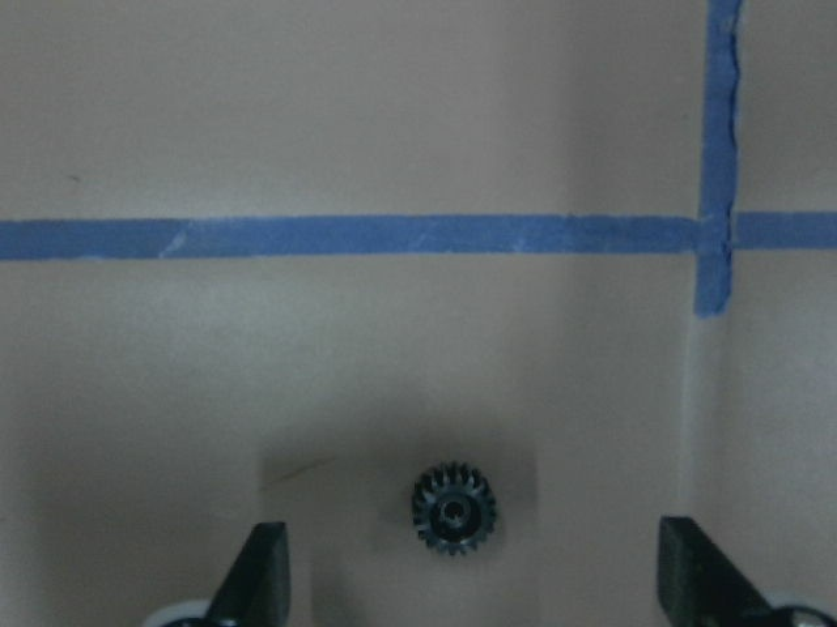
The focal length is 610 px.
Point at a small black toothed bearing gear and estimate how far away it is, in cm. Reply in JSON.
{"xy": [454, 506], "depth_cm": 16.1}
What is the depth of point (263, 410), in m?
0.160
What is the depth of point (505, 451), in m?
0.164
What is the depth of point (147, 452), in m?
0.159
